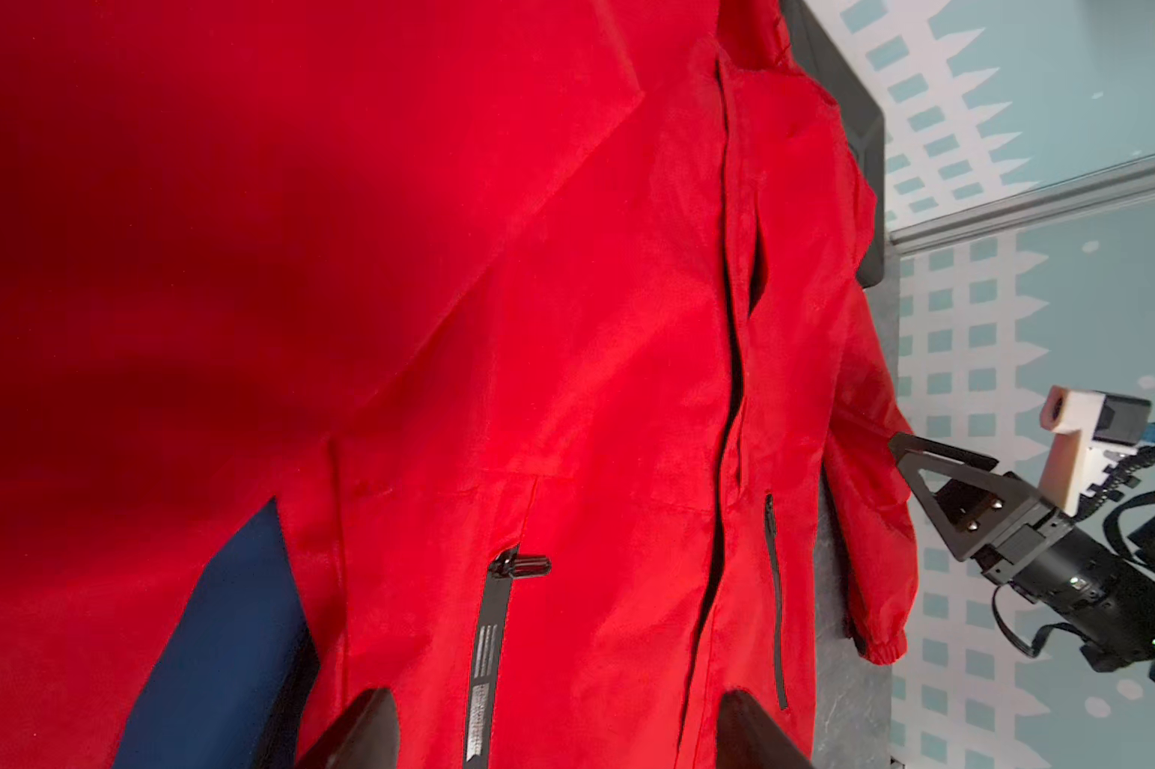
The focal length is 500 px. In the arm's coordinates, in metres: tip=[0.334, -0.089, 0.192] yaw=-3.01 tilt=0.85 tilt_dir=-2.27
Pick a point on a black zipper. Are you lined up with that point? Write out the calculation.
Black zipper: pixel (782, 627)
Going straight down, the gripper lands at: (376, 616)
Gap right in the picture ≈ 0.384 m
Gap up in the picture ≈ -0.087 m
Picture right, in the arm's axes = (cos(yaw), sin(yaw)) = (cos(-3.01), sin(-3.01)) = (-0.991, -0.131)
Picture up, in the arm's axes = (-sin(yaw), cos(yaw)) = (0.131, -0.991)
Move = gap right · picture right + gap up · picture up = 0.384 · (-0.991, -0.131) + (-0.087) · (0.131, -0.991) = (-0.392, 0.036) m
Goal = tip + move = (0.334, -0.089) + (-0.392, 0.036) = (-0.058, -0.053) m
Distance to move = √((-0.392)² + 0.036²) = 0.394 m
Lined up (within 0.02 m)? 0.394 ≥ 0.02, so no
